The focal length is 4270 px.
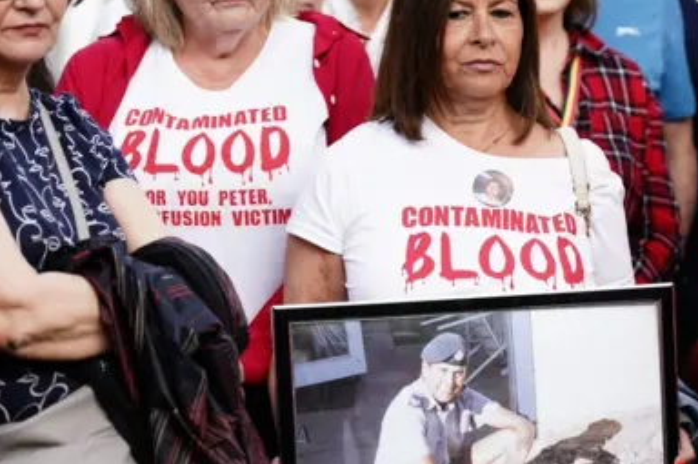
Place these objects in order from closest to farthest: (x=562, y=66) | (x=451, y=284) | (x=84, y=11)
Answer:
(x=451, y=284)
(x=562, y=66)
(x=84, y=11)

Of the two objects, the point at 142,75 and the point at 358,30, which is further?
the point at 358,30

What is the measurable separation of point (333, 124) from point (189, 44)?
16.9 inches

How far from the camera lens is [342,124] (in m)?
10.5

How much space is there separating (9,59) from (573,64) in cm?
382

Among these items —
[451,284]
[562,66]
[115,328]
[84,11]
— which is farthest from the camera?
[84,11]

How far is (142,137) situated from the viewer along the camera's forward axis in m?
10.2

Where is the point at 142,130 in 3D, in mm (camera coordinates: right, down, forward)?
(-493, -243, 10230)

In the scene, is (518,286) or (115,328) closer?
(115,328)

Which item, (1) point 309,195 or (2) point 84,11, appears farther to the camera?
(2) point 84,11

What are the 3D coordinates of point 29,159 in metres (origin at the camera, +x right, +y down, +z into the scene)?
(-0.62, -0.14, 8.33)

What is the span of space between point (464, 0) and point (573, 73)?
202cm

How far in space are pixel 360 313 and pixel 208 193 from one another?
151 cm

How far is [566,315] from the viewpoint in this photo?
8.87 metres

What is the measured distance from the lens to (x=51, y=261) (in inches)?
316

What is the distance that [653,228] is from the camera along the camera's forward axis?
1194 cm

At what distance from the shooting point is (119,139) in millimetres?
10200

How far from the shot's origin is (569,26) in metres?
12.3

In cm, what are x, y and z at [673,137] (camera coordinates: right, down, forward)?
(98, -29, 1290)

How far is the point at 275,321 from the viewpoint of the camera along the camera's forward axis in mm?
8606

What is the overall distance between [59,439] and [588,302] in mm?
1540

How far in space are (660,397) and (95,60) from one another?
2.12 m

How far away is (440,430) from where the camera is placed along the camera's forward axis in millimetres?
8780
